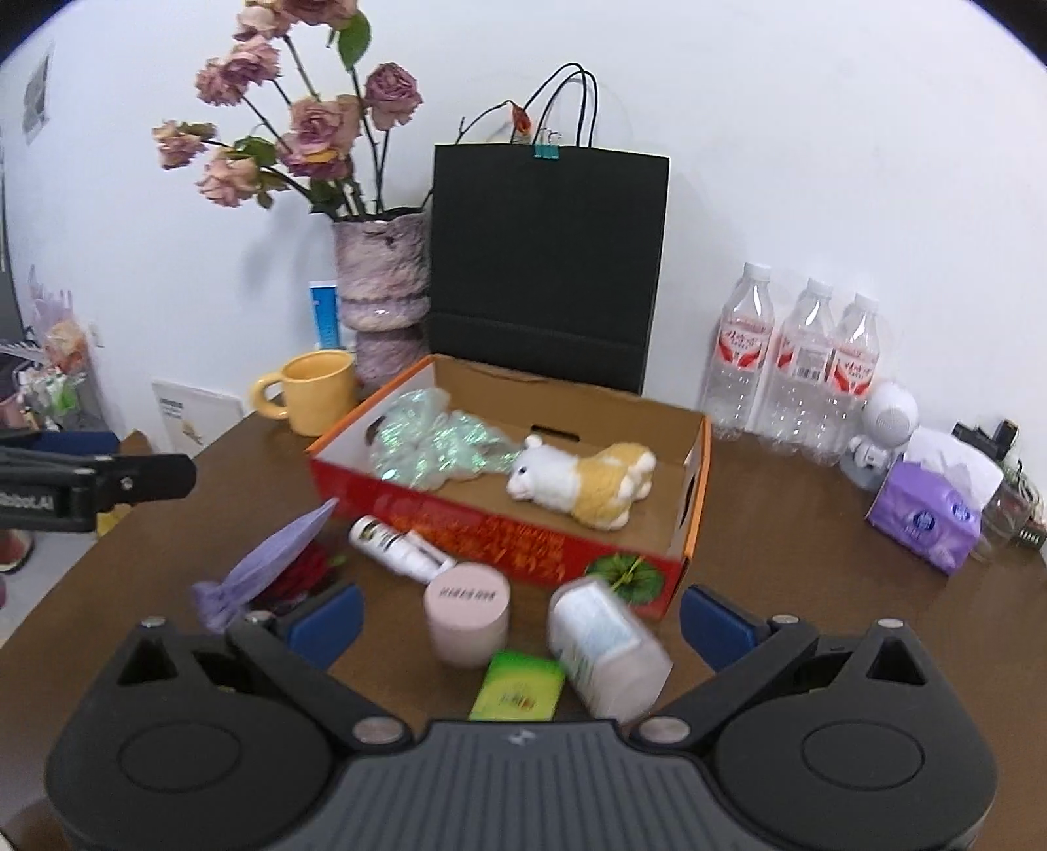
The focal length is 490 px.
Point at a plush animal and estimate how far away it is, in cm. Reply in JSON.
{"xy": [580, 482], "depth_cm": 42.5}
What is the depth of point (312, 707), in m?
0.06
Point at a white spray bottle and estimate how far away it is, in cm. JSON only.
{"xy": [400, 547], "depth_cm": 38.3}
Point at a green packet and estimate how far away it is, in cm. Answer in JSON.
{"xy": [517, 688], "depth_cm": 29.2}
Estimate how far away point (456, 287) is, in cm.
52.7
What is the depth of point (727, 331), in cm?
51.7
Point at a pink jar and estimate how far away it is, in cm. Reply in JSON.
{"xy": [466, 613], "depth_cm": 30.5}
